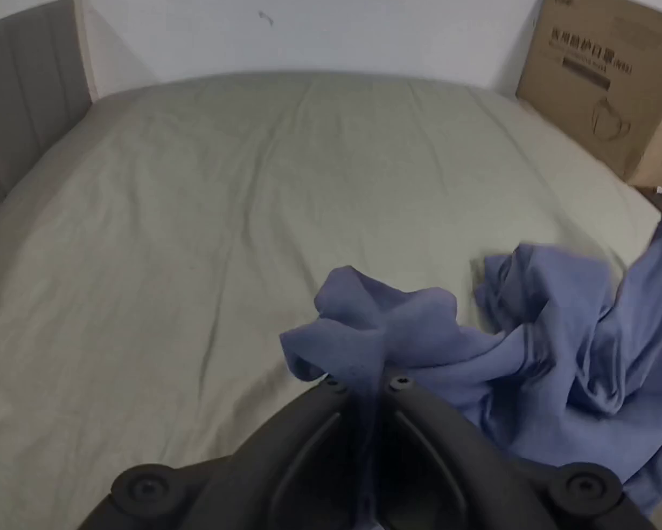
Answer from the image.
Depth to the surface at x=541, y=49, please. Answer: 0.717 meters.
depth from camera for the surface at x=390, y=433 Answer: 0.081 meters.
Compare the surface at x=586, y=299 with the surface at x=168, y=225: which one is closer to the camera? Answer: The surface at x=586, y=299.
The surface at x=209, y=57 is how far from the camera? Answer: 0.732 meters.
what is distance of the surface at x=345, y=384 to the camera Answer: 0.093 meters.
What's the camera's distance to the surface at x=161, y=49? Answer: 0.678 meters.
